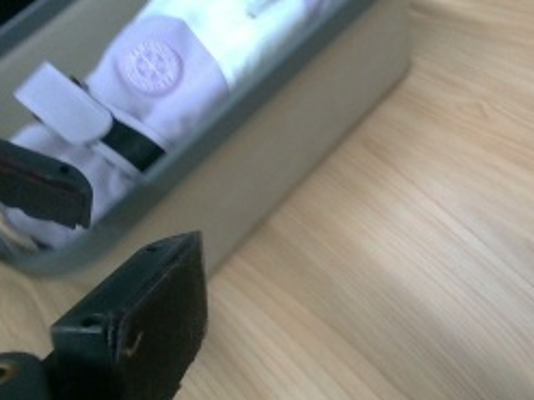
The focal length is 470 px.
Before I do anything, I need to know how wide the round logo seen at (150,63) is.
Close to 3 cm.
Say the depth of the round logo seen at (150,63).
Its depth is about 26 cm.
